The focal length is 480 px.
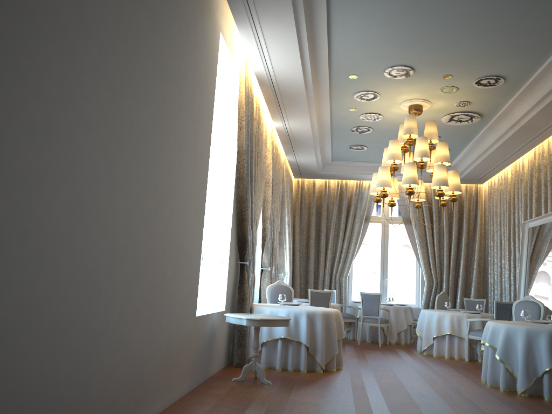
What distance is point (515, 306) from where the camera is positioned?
7.72 meters

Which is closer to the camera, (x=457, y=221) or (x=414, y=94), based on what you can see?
(x=414, y=94)

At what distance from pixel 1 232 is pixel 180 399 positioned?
3113 millimetres

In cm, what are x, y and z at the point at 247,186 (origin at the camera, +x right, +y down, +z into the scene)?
(-41, -29, 686)

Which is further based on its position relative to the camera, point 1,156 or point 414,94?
point 414,94

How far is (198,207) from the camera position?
5024 millimetres

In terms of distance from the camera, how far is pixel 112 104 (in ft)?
10.1

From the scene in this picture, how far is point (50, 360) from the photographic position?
2.51 meters

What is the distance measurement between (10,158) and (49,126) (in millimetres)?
336

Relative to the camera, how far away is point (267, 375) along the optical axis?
241 inches

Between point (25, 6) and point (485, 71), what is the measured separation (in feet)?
20.6

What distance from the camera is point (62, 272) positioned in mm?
2583

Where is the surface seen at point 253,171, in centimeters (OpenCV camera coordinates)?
(-34, -52, 703)

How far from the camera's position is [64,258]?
2.60 m

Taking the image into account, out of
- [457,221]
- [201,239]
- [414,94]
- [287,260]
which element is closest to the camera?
[201,239]

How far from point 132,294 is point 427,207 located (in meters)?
10.4

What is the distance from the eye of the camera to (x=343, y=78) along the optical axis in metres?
7.32

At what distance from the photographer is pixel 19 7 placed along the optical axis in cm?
216

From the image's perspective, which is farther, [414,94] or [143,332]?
[414,94]

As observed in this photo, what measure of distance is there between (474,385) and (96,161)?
5710mm

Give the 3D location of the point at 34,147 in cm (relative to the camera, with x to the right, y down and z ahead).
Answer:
(-117, -28, 230)

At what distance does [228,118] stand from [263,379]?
3592mm

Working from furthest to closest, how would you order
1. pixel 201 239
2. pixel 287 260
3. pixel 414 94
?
pixel 287 260, pixel 414 94, pixel 201 239
